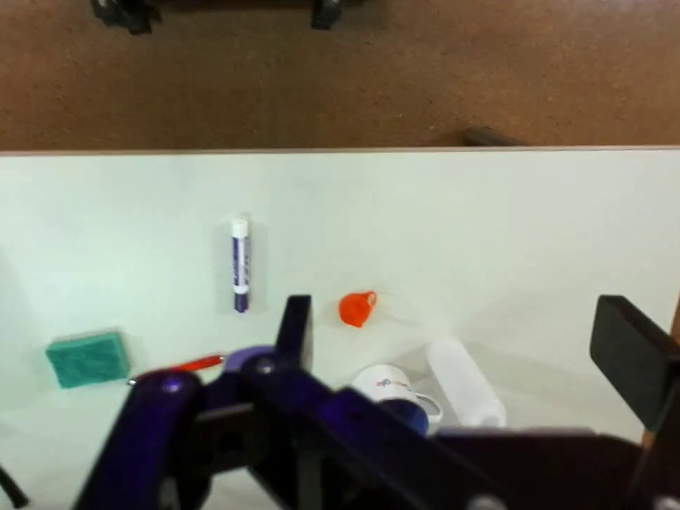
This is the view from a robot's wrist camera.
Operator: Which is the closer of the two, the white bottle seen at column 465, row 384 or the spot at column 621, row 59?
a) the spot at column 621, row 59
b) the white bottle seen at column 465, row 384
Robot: b
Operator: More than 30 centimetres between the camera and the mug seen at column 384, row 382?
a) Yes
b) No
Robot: a
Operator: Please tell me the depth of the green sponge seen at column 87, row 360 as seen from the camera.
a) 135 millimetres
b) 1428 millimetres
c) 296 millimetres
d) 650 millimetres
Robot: d
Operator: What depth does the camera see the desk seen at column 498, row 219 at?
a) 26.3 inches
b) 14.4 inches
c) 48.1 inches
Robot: a
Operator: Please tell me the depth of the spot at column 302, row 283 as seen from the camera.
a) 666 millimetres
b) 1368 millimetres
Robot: a
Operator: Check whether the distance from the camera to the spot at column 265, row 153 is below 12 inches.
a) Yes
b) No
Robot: b
